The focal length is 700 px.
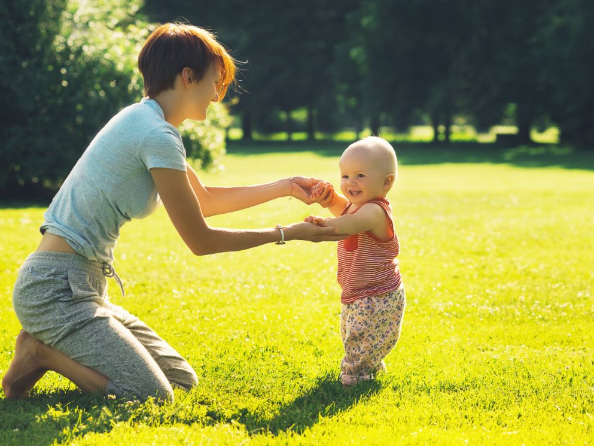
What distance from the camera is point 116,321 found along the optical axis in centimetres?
457

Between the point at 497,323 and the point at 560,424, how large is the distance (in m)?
2.56

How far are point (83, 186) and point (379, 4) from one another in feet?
161

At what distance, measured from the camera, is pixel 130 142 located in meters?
4.35

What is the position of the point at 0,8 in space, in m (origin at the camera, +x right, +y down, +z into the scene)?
(-6.97, -5.06, 16.56)

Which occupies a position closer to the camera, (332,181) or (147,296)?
(147,296)

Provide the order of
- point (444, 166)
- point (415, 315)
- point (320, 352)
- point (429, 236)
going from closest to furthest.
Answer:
point (320, 352) < point (415, 315) < point (429, 236) < point (444, 166)

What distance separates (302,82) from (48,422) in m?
55.3

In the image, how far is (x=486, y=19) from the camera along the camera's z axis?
49115 mm

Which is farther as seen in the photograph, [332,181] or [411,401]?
[332,181]

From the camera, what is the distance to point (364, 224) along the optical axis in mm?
4754

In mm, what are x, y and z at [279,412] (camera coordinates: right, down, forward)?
(-110, 1204, 4468)

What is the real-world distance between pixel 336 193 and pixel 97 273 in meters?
1.82

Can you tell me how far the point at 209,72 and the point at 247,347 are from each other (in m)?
2.46

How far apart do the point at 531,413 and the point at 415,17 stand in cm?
4786

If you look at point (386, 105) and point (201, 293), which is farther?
point (386, 105)

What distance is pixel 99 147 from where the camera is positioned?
447cm

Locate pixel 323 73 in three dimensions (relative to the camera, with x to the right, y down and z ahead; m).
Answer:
(2.21, -12.49, 58.97)

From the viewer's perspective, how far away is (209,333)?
6.37m

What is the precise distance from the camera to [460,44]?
48.8m

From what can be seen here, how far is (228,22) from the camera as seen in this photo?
5872 centimetres

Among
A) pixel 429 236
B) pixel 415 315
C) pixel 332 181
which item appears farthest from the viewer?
pixel 332 181

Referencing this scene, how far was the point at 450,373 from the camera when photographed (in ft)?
17.3
